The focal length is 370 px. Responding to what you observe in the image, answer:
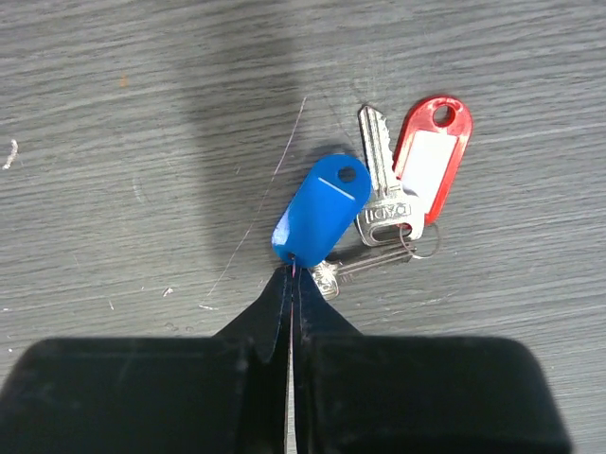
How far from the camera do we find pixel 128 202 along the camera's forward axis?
5.18 inches

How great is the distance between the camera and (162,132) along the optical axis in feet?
0.393

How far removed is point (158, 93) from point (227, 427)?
4.16 inches

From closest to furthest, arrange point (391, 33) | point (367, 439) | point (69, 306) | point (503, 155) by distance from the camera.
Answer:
point (367, 439), point (391, 33), point (503, 155), point (69, 306)

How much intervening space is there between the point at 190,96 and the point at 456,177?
0.095 meters

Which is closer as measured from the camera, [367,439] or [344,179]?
[367,439]

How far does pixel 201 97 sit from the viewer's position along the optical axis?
0.115m

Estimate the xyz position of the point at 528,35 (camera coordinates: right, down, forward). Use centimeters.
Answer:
(7.0, -5.9, 11.1)

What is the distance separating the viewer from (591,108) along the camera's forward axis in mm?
124

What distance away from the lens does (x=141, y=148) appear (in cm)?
12.2

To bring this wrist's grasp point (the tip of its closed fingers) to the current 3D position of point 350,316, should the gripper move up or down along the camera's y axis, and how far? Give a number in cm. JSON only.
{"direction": "down", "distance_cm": 2.0}

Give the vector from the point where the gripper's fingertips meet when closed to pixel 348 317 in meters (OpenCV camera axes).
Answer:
(0.025, 0.021, 0.017)

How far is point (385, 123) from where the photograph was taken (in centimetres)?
12.2

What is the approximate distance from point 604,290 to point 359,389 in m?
0.192

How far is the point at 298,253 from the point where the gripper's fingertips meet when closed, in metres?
0.015

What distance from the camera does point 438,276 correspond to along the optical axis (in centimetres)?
15.7

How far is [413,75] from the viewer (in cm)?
11.5

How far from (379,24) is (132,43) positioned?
0.235 feet

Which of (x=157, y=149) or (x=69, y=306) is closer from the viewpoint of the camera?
(x=157, y=149)

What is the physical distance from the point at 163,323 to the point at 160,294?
0.052ft

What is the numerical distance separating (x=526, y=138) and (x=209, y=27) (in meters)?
0.110

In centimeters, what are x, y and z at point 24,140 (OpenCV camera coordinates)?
(-8.8, -2.9, 11.8)

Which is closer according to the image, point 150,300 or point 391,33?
point 391,33

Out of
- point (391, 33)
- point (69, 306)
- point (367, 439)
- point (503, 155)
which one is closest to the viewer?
point (367, 439)

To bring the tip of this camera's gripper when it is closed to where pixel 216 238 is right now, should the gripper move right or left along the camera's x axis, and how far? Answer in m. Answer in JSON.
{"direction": "left", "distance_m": 0.029}

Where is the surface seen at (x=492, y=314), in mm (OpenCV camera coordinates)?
(90, 39, 171)

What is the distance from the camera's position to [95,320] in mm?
158
